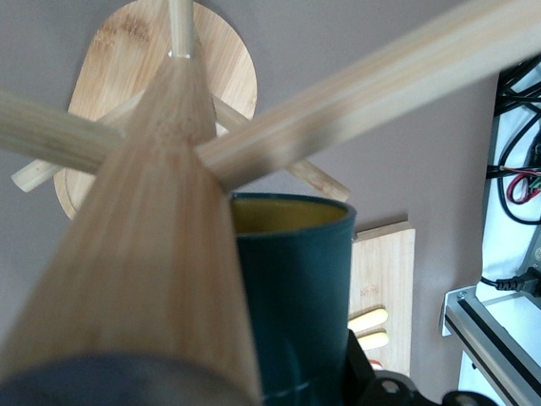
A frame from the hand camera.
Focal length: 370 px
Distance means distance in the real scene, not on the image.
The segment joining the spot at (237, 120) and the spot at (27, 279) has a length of 30.0 cm.
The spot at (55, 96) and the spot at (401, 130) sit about 29.3 cm from each other.
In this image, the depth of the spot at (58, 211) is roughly 32.0 cm.
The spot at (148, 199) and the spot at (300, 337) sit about 5.9 cm from each other.
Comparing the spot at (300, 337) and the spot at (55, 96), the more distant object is the spot at (55, 96).
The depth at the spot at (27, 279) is 34.5 cm.
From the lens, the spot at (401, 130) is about 34.4 cm away.
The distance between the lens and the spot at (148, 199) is 6.1 cm.
